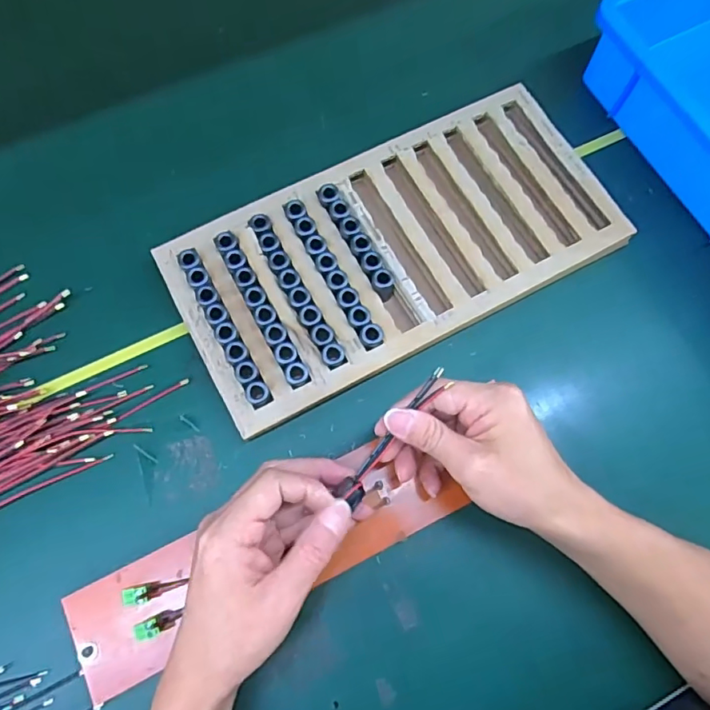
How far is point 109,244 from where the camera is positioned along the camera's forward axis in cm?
44.7

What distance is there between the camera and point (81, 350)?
0.422 m

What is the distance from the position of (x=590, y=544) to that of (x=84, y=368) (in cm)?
38.4

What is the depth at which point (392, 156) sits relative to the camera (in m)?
0.451

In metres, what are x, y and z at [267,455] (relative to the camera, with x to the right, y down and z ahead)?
(-0.067, 0.077, 0.403)

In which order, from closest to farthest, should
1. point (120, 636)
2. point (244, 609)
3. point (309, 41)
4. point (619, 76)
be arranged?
1. point (244, 609)
2. point (120, 636)
3. point (619, 76)
4. point (309, 41)

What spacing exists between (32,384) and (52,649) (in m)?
0.191

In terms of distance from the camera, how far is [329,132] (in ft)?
1.584

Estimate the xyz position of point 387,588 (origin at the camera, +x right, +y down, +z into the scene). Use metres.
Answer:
(0.023, 0.166, 0.374)

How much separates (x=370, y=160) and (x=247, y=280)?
151mm

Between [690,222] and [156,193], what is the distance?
473mm

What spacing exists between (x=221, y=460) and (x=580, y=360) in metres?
0.297

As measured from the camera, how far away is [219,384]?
0.398 meters

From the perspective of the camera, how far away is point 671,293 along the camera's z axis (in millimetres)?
447

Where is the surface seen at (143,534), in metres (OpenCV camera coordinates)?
(-0.155, 0.131, 0.385)

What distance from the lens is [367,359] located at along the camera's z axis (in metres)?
0.402

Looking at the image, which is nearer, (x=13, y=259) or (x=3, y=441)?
(x=3, y=441)

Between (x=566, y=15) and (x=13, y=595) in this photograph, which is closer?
(x=13, y=595)

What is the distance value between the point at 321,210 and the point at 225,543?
268 millimetres

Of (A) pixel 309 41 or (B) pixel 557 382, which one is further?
(A) pixel 309 41

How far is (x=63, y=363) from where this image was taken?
419 millimetres

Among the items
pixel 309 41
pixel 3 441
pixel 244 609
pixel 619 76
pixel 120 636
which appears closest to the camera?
pixel 244 609

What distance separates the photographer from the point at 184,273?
0.419 meters
